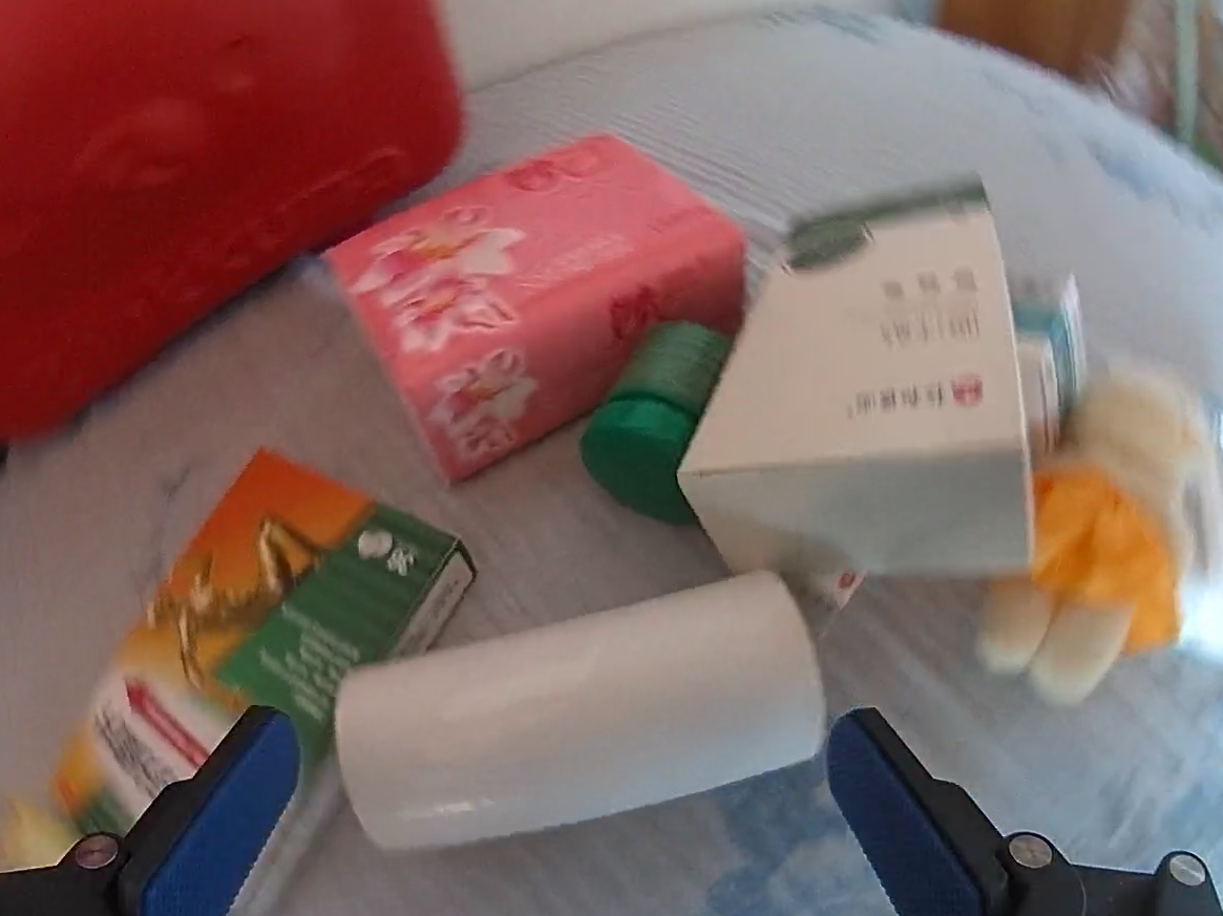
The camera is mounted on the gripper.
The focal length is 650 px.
Does the white roll surpass 3cm in width? Answer yes or no. yes
depth check: the red case vs the white roll, which is farther the red case
